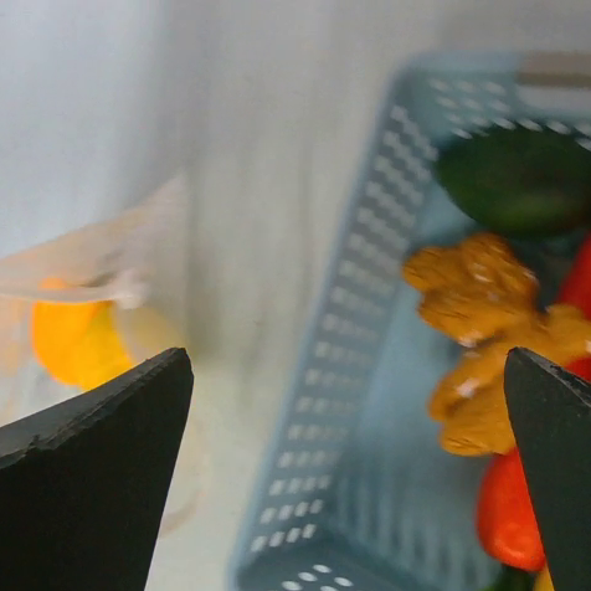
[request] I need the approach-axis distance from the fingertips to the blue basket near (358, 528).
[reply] 15 millimeters
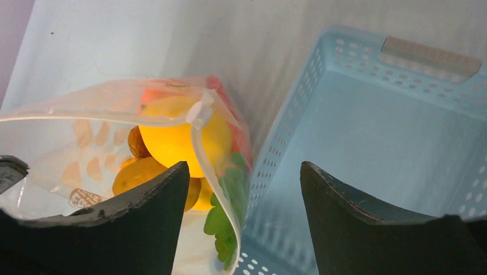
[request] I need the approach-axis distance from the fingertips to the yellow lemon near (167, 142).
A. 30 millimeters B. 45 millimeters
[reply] B.
